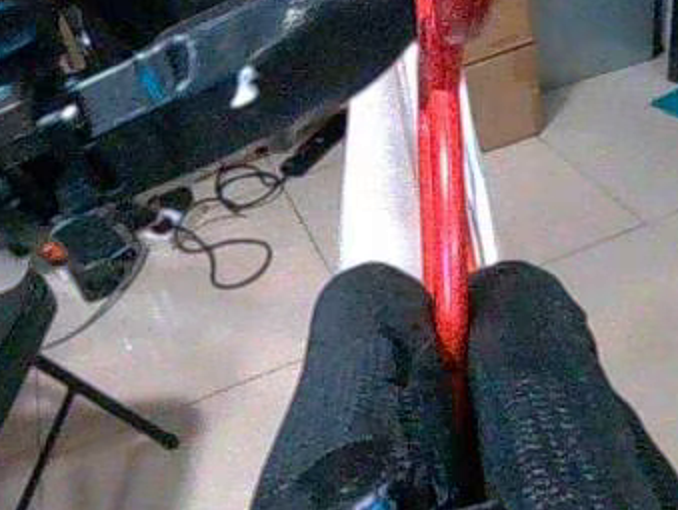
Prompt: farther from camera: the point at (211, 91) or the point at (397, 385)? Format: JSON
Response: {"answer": "point at (211, 91)"}

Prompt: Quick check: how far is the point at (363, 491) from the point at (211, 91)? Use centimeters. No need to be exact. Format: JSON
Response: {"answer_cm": 9}

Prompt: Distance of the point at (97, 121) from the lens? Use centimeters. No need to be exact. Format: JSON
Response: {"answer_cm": 15}

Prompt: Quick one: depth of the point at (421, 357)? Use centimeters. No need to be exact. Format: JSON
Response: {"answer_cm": 7}

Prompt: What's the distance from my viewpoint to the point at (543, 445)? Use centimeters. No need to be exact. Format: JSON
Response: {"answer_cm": 6}

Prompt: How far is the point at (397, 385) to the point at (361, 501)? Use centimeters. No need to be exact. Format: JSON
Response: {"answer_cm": 1}

